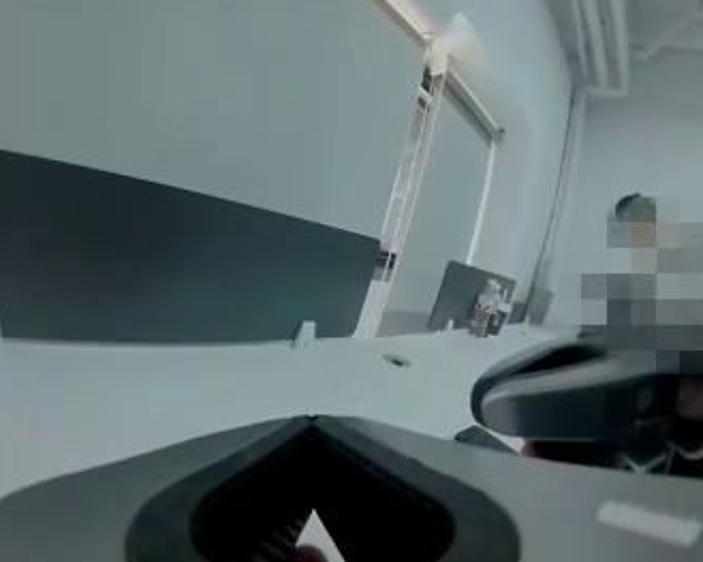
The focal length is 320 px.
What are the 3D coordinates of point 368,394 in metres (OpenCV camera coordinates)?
(0.030, 0.190, 0.531)

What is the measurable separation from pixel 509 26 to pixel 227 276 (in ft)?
4.992

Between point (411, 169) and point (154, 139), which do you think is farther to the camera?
point (411, 169)

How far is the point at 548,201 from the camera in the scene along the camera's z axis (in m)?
2.147

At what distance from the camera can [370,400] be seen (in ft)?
1.677

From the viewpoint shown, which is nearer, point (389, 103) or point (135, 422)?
point (135, 422)

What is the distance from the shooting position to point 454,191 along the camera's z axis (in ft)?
4.607

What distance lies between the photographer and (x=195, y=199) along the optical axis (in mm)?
412

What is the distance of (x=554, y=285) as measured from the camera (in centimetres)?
243.8

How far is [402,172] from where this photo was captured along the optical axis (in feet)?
3.649

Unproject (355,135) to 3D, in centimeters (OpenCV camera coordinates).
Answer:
(1.7, -39.9, 84.2)

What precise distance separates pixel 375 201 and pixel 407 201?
239mm

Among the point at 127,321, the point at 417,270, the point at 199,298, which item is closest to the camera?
the point at 127,321

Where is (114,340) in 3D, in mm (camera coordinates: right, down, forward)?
(-335, 90, 388)

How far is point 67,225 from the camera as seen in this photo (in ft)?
0.998

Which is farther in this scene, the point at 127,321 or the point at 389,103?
the point at 389,103

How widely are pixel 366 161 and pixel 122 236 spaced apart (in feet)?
2.295

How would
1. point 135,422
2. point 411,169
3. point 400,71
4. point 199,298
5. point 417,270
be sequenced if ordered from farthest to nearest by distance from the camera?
1. point 417,270
2. point 411,169
3. point 400,71
4. point 199,298
5. point 135,422

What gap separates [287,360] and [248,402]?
163mm

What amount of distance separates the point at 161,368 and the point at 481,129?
65.95 inches

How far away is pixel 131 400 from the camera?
315 mm

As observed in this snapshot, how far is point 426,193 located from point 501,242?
0.669m

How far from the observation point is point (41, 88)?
0.326 meters
